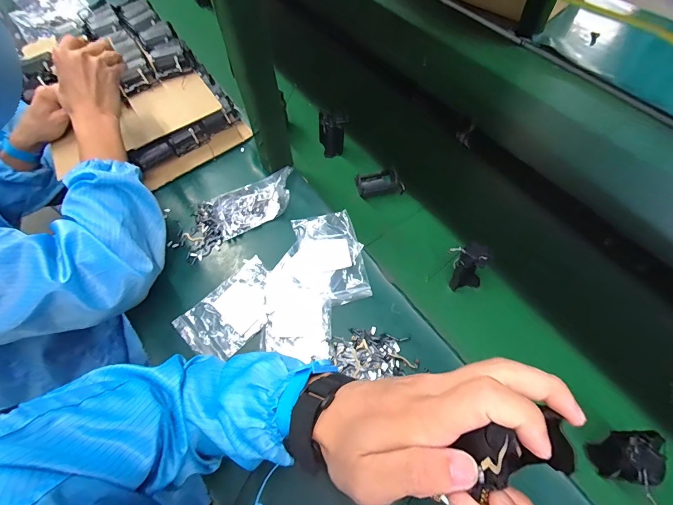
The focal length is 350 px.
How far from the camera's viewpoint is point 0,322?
0.387 meters

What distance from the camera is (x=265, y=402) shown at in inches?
11.11

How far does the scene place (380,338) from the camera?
477mm

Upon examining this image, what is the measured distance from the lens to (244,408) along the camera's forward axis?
0.289 m

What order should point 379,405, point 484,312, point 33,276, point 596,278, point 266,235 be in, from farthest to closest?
point 596,278
point 266,235
point 484,312
point 33,276
point 379,405

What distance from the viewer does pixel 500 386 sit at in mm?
181

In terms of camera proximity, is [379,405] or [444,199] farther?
[444,199]

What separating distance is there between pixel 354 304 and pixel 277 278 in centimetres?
12.2

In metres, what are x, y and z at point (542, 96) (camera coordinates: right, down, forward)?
(0.600, -0.455, 1.028)

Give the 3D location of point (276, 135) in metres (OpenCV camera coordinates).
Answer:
(-0.093, -0.183, 0.550)

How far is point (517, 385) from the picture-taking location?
0.684ft

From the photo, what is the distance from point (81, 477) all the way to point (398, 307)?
1.230 feet

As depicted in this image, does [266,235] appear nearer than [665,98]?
Yes

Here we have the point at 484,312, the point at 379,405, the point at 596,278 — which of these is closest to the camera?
the point at 379,405

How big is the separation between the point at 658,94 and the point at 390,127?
2.304ft

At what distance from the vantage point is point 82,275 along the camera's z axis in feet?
1.376

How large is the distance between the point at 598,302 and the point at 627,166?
0.558m

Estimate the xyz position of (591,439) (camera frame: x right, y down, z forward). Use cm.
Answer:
(30.0, 22.1, 41.5)

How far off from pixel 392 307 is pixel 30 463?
391mm

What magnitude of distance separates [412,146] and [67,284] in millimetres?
613

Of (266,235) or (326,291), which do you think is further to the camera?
(266,235)

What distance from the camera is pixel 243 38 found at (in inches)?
16.05

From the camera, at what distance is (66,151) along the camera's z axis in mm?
649
